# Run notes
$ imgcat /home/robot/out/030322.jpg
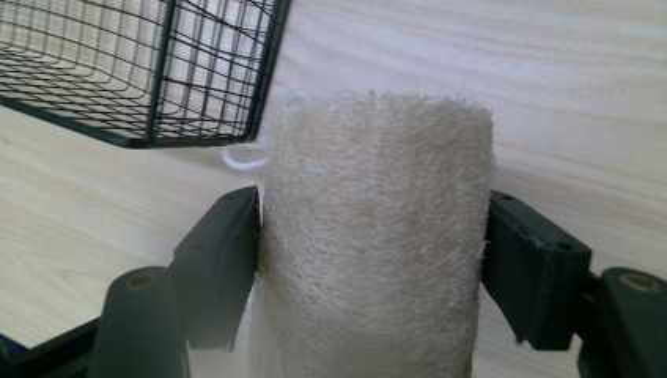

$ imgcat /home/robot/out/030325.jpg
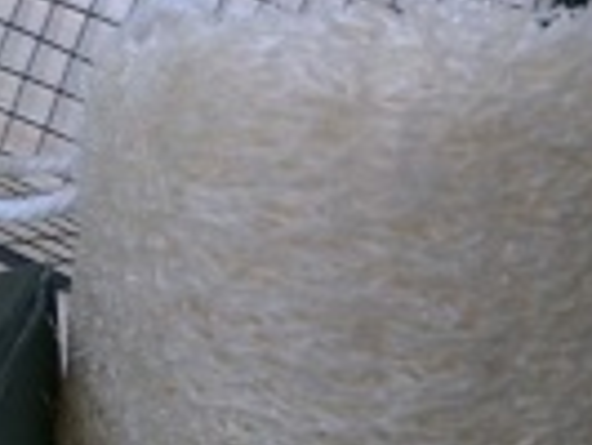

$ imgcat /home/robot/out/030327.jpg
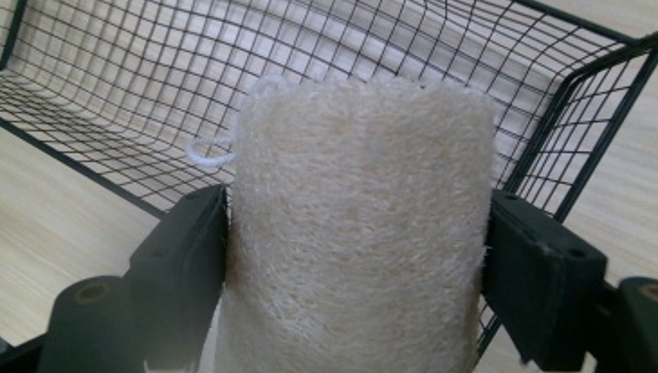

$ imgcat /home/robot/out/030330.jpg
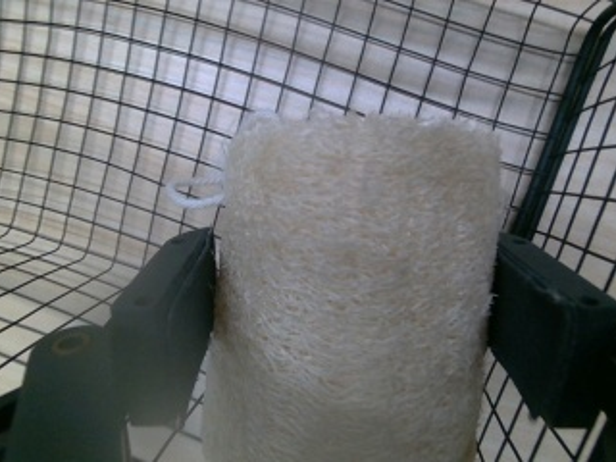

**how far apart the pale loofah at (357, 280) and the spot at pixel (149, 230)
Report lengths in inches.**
5.0

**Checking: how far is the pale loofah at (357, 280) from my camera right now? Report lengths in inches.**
2.8

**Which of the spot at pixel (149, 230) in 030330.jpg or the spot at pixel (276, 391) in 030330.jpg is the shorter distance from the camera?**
spot at pixel (276, 391) in 030330.jpg

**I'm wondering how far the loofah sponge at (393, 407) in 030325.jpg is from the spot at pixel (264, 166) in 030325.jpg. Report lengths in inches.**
0.8

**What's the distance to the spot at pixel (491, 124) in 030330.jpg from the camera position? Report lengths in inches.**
5.6

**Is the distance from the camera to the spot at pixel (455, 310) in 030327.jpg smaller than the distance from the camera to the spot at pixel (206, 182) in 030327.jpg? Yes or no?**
yes

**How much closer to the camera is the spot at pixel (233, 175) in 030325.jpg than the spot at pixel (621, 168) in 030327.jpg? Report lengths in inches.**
5.3

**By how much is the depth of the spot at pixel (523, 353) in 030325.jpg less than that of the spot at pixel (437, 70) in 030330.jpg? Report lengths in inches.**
2.8

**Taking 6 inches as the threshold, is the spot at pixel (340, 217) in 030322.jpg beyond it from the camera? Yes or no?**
no

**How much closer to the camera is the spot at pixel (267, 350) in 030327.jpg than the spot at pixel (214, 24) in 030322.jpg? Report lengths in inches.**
4.0

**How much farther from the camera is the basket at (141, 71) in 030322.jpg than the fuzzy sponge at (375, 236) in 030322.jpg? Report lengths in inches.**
5.0

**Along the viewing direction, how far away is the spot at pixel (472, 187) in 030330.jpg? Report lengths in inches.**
2.8

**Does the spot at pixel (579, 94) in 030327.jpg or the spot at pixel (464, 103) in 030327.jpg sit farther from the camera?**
spot at pixel (579, 94) in 030327.jpg

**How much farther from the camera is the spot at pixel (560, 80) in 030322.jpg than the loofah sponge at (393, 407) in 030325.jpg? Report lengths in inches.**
2.8

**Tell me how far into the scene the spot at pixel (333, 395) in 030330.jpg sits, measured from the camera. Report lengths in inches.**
2.9

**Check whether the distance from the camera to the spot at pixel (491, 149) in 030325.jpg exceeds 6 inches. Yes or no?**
no

